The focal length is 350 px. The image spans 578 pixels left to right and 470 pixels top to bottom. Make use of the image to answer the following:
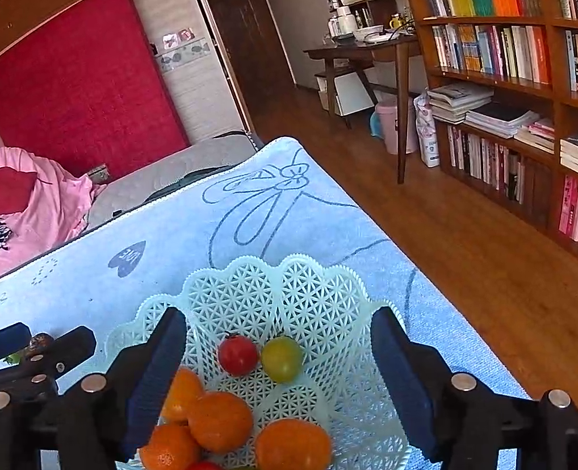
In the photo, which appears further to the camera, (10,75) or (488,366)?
(10,75)

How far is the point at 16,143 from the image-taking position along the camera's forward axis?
2.558m

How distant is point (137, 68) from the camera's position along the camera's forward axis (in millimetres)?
2587

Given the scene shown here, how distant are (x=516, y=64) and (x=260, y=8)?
190.40 inches

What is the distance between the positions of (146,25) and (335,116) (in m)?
2.027

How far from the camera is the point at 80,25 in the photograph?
2275 millimetres

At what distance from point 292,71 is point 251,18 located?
1094mm

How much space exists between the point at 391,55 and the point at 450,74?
1.022ft

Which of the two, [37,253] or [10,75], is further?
[10,75]

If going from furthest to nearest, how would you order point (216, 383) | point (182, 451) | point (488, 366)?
1. point (216, 383)
2. point (488, 366)
3. point (182, 451)

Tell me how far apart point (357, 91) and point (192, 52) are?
64.76 inches

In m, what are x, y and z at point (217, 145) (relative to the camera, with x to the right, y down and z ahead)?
(-0.449, -0.562, 2.110)

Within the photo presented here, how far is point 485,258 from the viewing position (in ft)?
3.884

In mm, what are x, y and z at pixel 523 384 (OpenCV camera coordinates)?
(648, 413, 737)

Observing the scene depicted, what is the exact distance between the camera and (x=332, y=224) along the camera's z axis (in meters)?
0.362

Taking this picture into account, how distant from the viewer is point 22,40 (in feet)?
7.189

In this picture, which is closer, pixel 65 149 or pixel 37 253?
pixel 37 253

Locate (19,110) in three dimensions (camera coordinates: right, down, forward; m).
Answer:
(-2.564, -1.176, 2.442)

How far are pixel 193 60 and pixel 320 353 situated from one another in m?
3.436

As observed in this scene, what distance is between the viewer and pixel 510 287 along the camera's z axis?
1.027m

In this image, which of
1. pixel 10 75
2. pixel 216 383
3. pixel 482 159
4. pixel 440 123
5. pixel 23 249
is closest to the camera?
pixel 216 383

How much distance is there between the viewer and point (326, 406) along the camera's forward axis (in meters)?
0.198

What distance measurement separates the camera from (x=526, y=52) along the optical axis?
0.940 m
